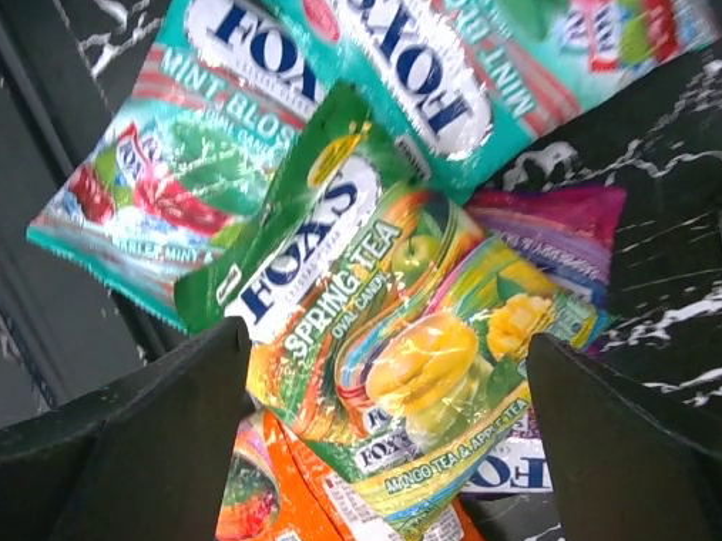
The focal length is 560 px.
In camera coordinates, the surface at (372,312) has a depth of 23.3 cm.
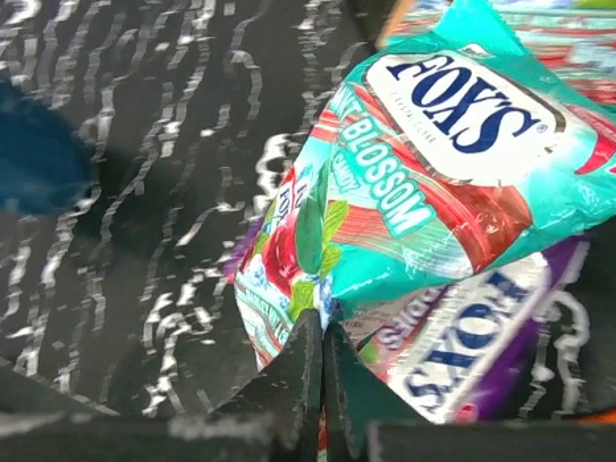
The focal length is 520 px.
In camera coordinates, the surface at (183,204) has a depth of 35.2 cm.
